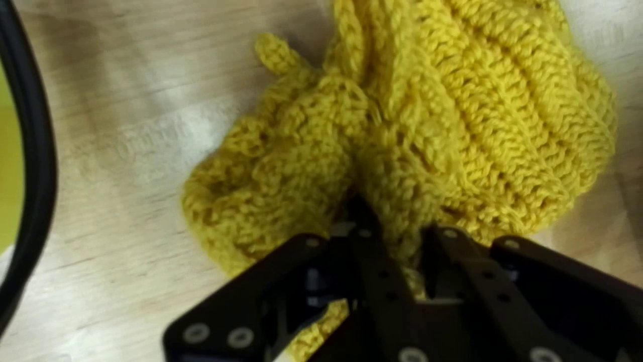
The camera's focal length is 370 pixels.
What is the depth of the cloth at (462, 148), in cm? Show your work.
True span ≈ 18.1 cm
Endpoints: (216, 148), (615, 148)
Span in pixels = 615 - 216 = 399 px
Distance from the camera = focal length * true span / span in pixels = 370 * 18.1 / 399 = 16.8 cm
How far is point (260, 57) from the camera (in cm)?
15.5
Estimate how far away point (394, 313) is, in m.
0.082
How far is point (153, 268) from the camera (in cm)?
17.3
